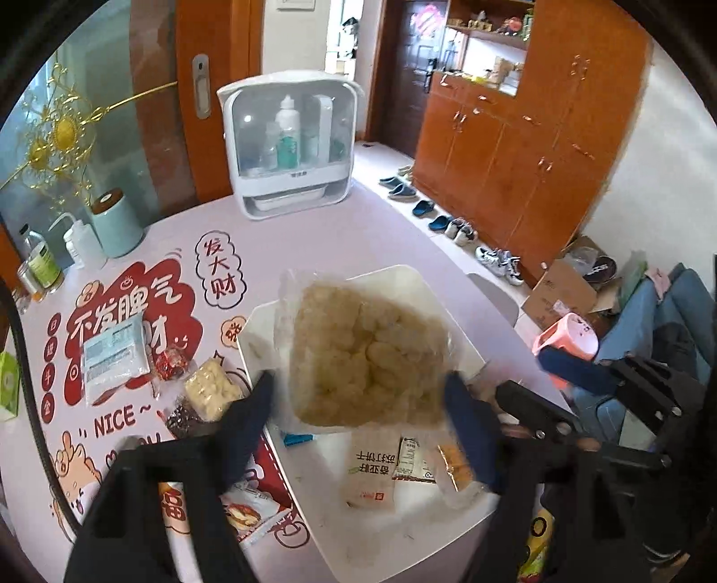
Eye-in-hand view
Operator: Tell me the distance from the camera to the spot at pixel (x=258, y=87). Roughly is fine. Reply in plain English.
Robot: It's 35cm away.
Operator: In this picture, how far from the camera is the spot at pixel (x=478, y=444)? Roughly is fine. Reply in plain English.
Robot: The spot at pixel (x=478, y=444) sits about 8cm away.
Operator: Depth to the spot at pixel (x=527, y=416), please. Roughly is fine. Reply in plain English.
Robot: Estimated at 11cm.
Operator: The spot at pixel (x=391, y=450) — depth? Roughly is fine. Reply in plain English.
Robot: The depth is 28cm.
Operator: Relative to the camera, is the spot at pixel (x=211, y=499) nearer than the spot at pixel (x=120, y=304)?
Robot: Yep
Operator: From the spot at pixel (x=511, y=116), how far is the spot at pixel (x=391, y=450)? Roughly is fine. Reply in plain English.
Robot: My estimate is 179cm.
